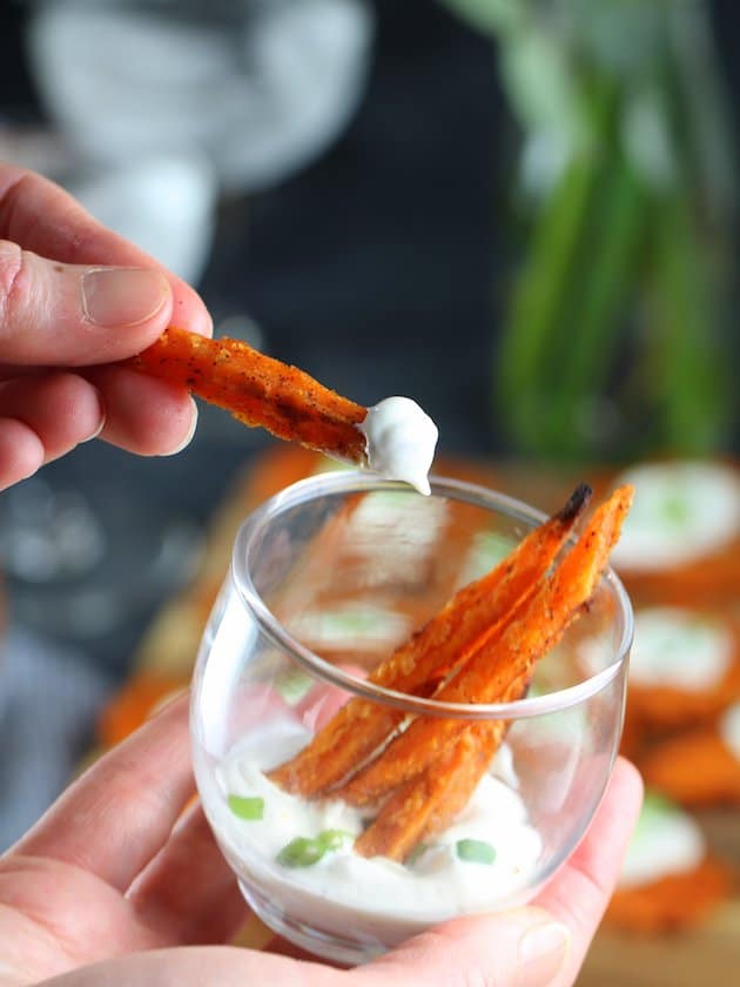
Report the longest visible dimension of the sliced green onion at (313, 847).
13 mm.
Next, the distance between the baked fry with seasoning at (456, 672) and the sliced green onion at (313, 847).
38 mm.
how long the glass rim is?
67 mm.
